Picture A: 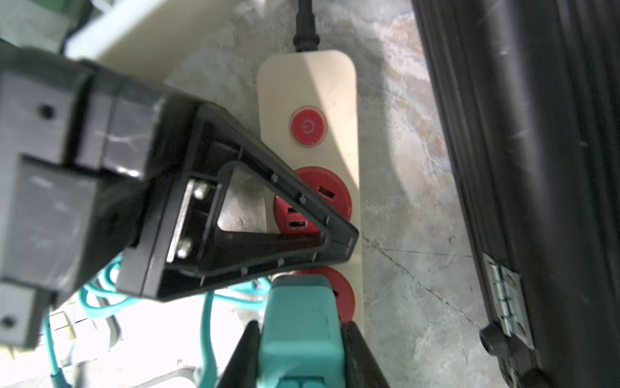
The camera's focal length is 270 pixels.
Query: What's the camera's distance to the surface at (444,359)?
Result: The camera is 17.2 centimetres from the surface at (444,359).
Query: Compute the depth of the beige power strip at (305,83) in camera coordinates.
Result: I'd say 12.2 centimetres.
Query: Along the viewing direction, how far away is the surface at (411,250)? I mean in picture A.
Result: 16.2 centimetres from the camera.
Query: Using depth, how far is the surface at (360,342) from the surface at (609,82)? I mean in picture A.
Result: About 10.8 centimetres, straight-line.
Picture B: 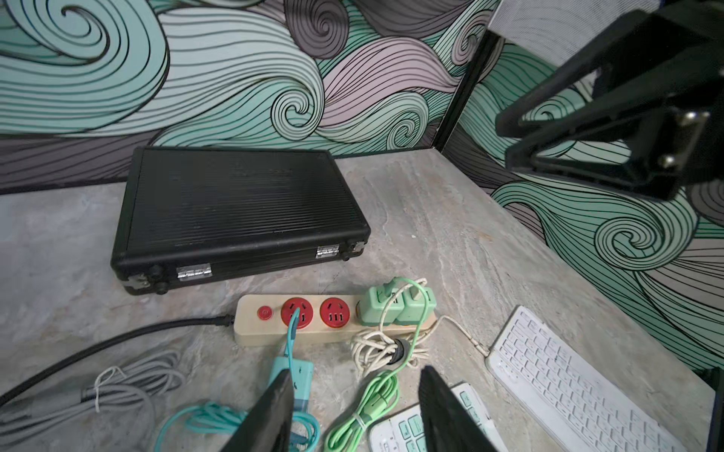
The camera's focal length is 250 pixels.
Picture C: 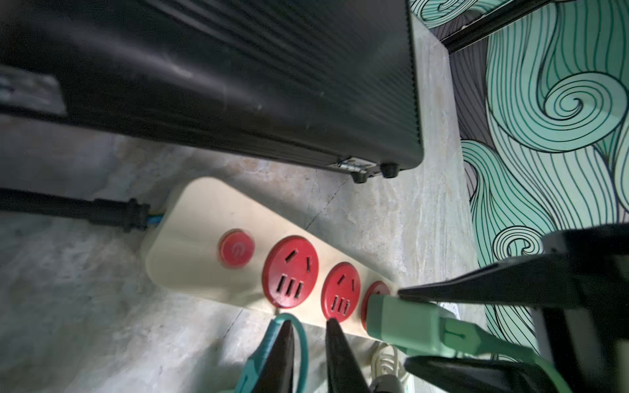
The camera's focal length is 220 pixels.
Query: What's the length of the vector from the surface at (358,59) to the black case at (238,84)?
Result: Best guess: 8.7 centimetres.
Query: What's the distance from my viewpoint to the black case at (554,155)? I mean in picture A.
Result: Estimated at 9.2 centimetres.
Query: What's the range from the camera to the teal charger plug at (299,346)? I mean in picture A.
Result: 7.8 centimetres, roughly.
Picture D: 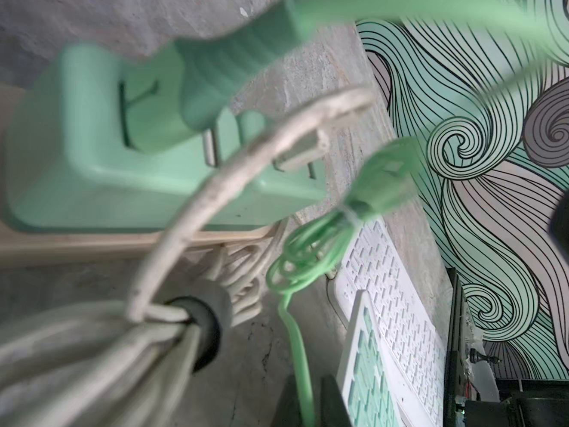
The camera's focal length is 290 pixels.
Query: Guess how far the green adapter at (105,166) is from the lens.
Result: I'd say 5.3 centimetres.
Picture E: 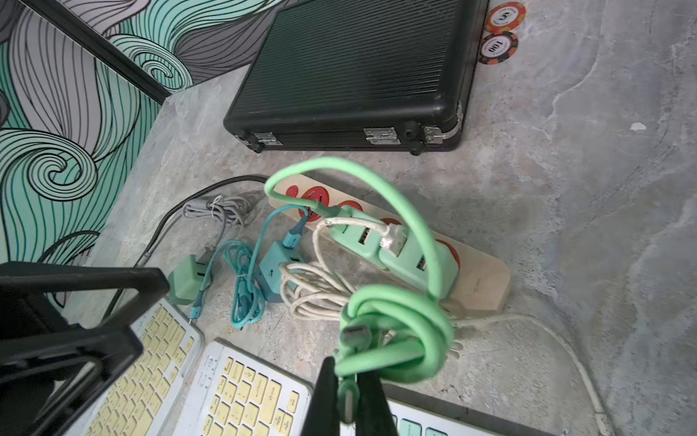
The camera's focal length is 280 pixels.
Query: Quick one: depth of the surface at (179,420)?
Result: Approximately 29.2 centimetres.
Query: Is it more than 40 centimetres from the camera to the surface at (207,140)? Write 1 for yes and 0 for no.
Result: 1
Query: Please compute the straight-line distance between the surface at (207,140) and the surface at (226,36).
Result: 21.0 centimetres
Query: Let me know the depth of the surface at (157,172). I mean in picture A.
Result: I'd estimate 6.8 centimetres.
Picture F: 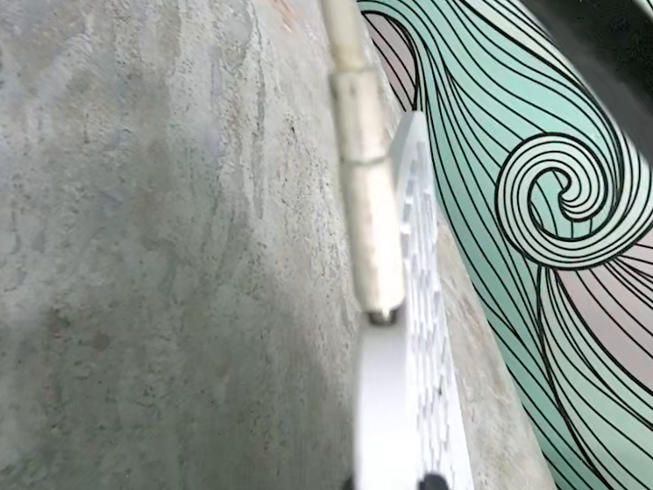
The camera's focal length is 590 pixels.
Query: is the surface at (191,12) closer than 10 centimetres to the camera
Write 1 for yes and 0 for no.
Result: 0
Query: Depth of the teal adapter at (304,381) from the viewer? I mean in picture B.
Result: It's 25.0 centimetres away.
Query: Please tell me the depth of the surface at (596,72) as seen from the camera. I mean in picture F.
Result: 7.4 centimetres.
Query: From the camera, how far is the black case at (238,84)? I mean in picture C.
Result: Approximately 7.7 centimetres.
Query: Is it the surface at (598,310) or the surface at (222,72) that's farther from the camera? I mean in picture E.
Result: The surface at (222,72).
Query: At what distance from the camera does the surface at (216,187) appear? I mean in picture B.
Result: Depth: 34.5 centimetres.
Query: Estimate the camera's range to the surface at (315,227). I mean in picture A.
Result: Somewhere near 12.7 centimetres.
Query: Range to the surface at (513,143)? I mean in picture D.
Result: The depth is 47.7 centimetres.
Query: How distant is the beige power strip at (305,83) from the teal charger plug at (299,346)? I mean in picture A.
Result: Close to 9.8 centimetres.
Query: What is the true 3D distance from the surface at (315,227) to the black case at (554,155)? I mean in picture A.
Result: Roughly 8.8 centimetres in a straight line.
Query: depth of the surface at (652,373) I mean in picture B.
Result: Approximately 41.5 centimetres.
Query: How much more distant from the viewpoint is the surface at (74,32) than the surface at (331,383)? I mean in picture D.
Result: 5.4 centimetres behind.
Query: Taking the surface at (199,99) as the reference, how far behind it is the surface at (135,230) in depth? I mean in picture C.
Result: 2.9 centimetres behind.
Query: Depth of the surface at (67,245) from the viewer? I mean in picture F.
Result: That's 17.9 centimetres.
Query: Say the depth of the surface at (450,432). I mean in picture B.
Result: Around 6.4 centimetres.
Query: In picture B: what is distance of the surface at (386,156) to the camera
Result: The camera is 66.2 centimetres from the surface at (386,156).
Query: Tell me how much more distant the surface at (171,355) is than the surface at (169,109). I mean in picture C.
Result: By about 3.3 centimetres.
